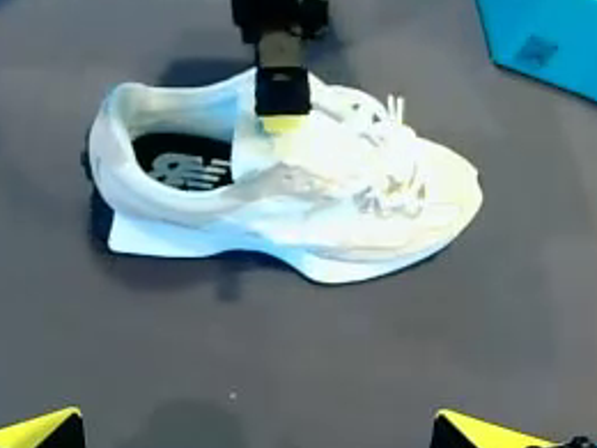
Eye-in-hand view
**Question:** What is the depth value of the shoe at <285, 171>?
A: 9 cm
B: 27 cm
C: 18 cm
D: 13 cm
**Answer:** B

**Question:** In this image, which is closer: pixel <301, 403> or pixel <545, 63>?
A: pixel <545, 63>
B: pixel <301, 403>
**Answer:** B

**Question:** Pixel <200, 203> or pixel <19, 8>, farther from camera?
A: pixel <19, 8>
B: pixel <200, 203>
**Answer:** A

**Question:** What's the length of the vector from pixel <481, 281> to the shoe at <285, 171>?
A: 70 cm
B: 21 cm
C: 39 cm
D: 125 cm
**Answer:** B

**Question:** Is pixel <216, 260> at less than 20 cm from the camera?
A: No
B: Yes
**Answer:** A

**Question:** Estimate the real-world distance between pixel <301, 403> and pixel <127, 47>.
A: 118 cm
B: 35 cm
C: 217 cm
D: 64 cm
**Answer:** B

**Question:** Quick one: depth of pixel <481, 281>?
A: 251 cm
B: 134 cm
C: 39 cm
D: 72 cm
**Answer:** C

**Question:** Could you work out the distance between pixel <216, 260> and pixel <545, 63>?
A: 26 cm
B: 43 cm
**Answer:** B

